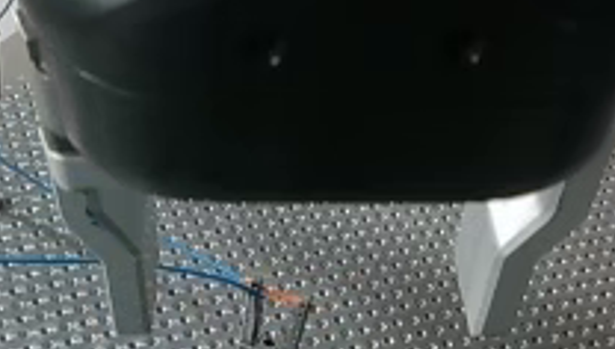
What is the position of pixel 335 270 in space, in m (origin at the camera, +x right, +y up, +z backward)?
(0.023, -0.077, -0.715)

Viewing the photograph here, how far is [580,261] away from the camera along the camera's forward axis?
2.529 ft

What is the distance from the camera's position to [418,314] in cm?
69.1

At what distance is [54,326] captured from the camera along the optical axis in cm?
62.2

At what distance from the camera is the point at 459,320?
0.693 meters

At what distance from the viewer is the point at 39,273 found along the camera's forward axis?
658 millimetres

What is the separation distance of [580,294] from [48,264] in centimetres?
42.3

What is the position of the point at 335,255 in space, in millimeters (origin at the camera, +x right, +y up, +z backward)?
(23, -66, -728)

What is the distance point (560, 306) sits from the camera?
724 mm

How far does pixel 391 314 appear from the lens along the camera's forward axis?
686 millimetres

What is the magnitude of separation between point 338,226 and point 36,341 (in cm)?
27.0

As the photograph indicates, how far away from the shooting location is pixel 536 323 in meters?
0.704

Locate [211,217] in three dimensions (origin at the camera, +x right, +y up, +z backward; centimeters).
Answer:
(-7.9, -3.5, -73.8)

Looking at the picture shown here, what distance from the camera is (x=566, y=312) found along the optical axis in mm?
721
